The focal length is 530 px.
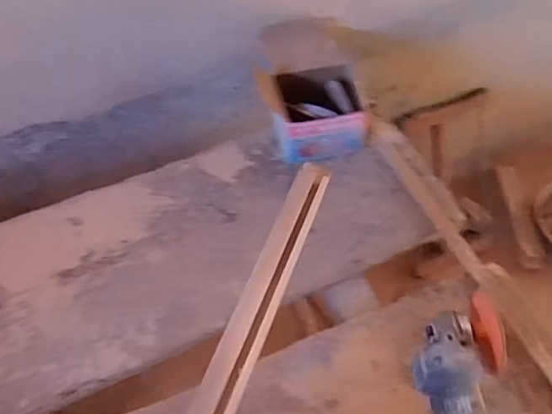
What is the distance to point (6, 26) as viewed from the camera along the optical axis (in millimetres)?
794

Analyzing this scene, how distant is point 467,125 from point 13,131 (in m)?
1.089

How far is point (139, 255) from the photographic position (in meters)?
0.795

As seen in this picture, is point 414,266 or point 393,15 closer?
point 393,15

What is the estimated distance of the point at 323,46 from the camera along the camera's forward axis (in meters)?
0.872

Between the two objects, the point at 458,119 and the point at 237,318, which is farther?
the point at 458,119

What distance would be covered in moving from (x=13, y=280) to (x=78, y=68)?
349mm

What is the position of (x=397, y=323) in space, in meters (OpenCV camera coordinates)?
(0.173, 0.165, 0.751)

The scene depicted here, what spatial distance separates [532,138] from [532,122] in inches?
2.28

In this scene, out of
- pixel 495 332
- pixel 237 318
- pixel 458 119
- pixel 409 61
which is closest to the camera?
pixel 237 318

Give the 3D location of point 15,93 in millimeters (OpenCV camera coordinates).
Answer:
(-418, -183, 850)

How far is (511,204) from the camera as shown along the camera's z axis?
5.196 feet

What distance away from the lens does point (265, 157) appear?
91.0 cm

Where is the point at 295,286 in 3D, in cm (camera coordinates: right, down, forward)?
(2.9, 11.9, 78.6)

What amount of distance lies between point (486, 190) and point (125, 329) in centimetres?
124.2

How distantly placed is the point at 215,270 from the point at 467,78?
0.925 meters

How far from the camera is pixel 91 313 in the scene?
0.743 meters

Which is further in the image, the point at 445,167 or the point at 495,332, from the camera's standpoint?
the point at 445,167

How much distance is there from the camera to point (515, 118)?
169.0 centimetres

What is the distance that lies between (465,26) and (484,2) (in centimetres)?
6.3

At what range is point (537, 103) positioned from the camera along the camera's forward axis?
1.669 m

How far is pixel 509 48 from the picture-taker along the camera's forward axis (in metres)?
1.514

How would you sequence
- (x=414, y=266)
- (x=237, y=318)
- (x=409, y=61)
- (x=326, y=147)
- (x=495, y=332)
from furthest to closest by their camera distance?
(x=414, y=266) → (x=409, y=61) → (x=326, y=147) → (x=495, y=332) → (x=237, y=318)
